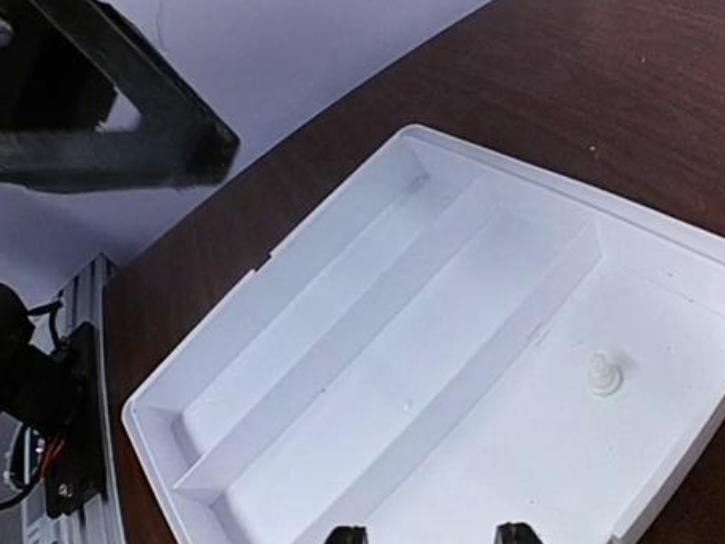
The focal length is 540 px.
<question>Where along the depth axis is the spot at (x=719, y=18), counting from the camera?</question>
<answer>349 millimeters</answer>
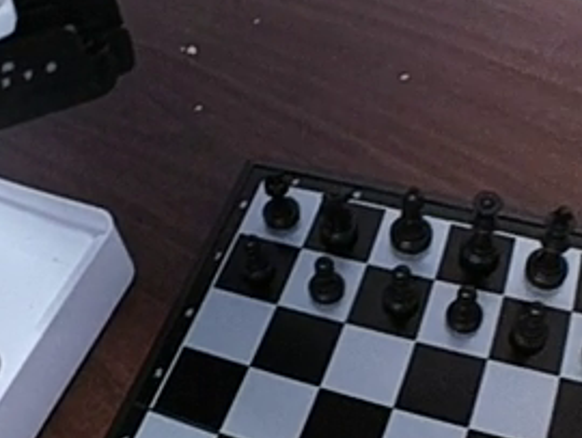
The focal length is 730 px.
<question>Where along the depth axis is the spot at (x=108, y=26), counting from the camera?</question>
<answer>158 millimeters</answer>
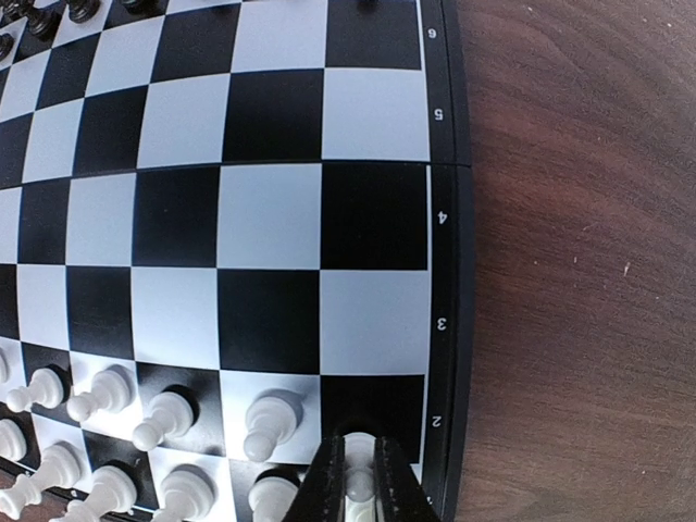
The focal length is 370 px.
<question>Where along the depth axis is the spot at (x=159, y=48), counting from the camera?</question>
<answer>108 millimeters</answer>
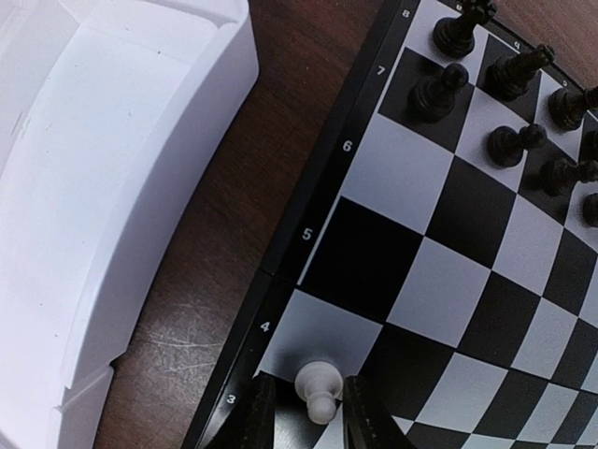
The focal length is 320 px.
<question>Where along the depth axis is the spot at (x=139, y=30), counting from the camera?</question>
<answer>98 millimeters</answer>
